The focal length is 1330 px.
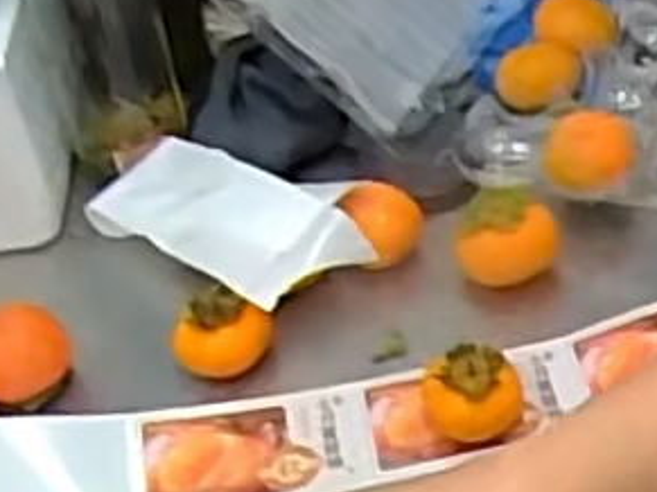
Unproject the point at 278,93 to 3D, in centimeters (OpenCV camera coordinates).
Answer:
(-2.7, -8.6, 75.4)

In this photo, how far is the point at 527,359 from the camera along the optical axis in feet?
2.071

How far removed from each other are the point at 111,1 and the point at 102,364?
215mm

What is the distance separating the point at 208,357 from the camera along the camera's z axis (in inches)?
25.12

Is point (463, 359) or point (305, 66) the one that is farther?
point (305, 66)

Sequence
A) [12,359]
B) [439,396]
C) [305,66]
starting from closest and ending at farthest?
[439,396]
[12,359]
[305,66]

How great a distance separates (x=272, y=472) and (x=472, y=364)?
0.336 ft

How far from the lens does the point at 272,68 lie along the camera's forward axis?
2.484 feet

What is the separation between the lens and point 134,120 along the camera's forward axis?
2.469ft

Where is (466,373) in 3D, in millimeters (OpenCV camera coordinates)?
(62, 57, 591)

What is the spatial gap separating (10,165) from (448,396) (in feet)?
0.911

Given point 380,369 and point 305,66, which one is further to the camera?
point 305,66

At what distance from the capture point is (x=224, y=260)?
2.128 feet

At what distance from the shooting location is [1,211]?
744 millimetres

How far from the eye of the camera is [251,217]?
66.3cm

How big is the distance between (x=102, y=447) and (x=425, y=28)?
1.063 feet

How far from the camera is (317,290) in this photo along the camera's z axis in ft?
2.235

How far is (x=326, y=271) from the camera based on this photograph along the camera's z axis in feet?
2.163

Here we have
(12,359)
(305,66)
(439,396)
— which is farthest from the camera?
(305,66)

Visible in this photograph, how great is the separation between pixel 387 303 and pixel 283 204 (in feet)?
0.238

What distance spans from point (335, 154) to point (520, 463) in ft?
1.342

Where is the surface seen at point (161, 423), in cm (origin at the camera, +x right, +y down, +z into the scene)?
(-7.6, 8.2, 62.8)
